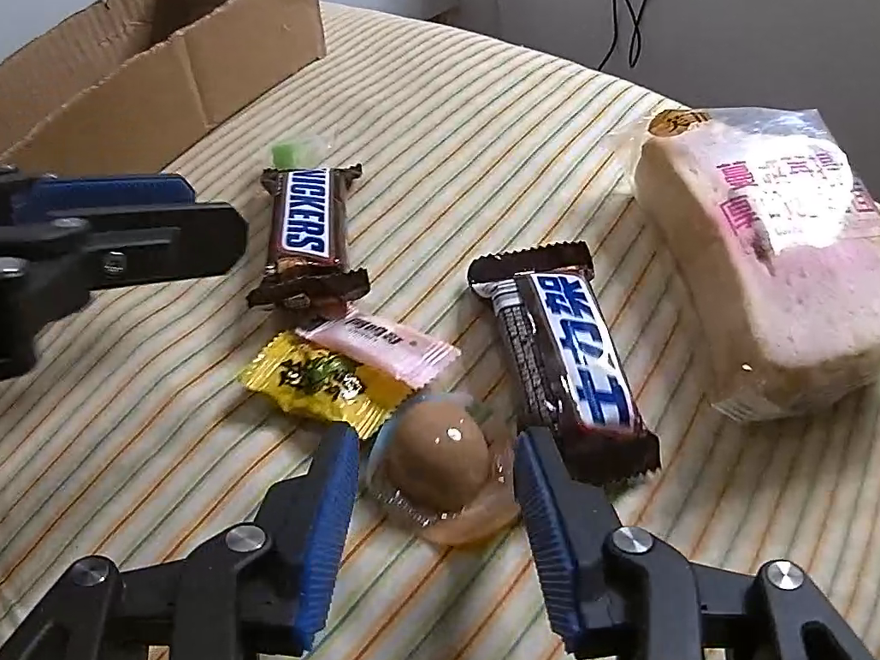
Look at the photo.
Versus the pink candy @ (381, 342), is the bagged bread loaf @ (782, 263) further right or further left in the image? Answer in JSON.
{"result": "right"}
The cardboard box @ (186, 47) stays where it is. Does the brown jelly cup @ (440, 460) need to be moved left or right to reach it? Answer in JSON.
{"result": "left"}
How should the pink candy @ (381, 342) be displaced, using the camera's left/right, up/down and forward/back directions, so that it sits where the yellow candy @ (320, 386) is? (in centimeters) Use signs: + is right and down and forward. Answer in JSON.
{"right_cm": -1.7, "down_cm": 1.2, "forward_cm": -0.7}
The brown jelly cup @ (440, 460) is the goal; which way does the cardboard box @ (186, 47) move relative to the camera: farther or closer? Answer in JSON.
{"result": "closer"}
